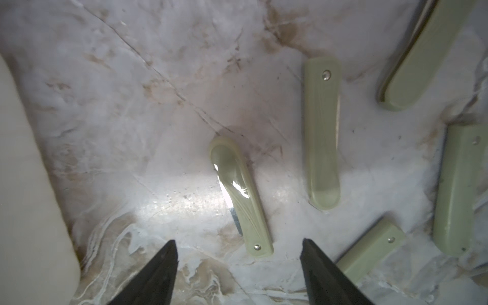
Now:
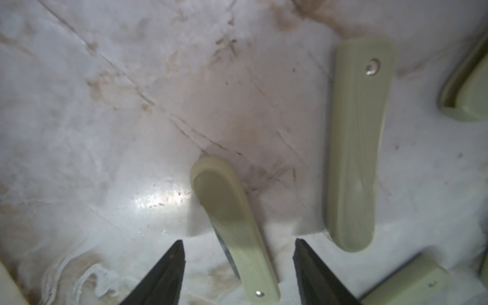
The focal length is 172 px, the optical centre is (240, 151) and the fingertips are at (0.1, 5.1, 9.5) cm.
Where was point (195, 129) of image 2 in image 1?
[212, 118]
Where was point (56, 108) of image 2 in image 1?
[120, 103]
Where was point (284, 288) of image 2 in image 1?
[277, 247]
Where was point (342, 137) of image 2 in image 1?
[311, 122]
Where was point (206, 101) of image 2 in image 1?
[220, 98]
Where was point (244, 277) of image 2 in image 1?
[246, 232]
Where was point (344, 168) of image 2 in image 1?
[314, 144]
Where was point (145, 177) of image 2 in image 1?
[175, 152]
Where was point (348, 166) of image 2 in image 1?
[316, 142]
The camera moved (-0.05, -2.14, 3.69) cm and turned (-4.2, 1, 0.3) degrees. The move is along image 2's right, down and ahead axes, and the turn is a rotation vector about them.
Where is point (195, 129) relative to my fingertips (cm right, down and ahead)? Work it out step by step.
Match in image 1: (212, 118)
Lens distortion: small
Without the rotation = (212, 118) rotated by (4.2, -1, -0.3) degrees = (208, 105)
Disparity in y = 105 - 129 = -24 px
Pixels from centre = 105 - 151 = -46 px
Depth = (focal length · move down - pixels from centre · move ahead) / disparity = (172 · (-2.14) - (-46) · 3.69) / (-24) = (-368.08 - (-169.74)) / (-24) = -198.34 / (-24) = 8.3 cm
Right of the camera = (x - centre x) · depth / focal length = (195 - 240) · 8.3 / 172 = -2.2 cm
Down from the camera = (y - centre y) · depth / focal length = (129 - 151) · 8.3 / 172 = -1.1 cm
From the fingertips = (right, down, depth) - fingertips = (-2.2, -1.1, 8.3) - (0.1, 5.1, 9.5) = (-2.3, -6.2, -1.2) cm
Is that point where the fingertips would close? no
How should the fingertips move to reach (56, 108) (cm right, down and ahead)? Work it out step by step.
Match in image 1: (120, 103)
Lens distortion: small
Without the rotation = (120, 103) rotated by (4.2, -1, -0.3) degrees = (112, 89)
Disparity in x = 112 - 56 = 56 px
Pixels from centre = 112 - 240 = -128 px
Depth = (focal length · move right - pixels from centre · move ahead) / disparity = (172 · (-0.05) - (-128) · 3.69) / 56 = (-8.6 - (-472.32)) / 56 = 463.72 / 56 = 8.3 cm
Right of the camera = (x - centre x) · depth / focal length = (56 - 240) · 8.3 / 172 = -8.9 cm
Down from the camera = (y - centre y) · depth / focal length = (108 - 151) · 8.3 / 172 = -2.1 cm
From the fingertips = (right, down, depth) - fingertips = (-8.9, -2.1, 8.3) - (0.1, 5.1, 9.5) = (-9.0, -7.2, -1.2) cm
Is that point where the fingertips would close? no
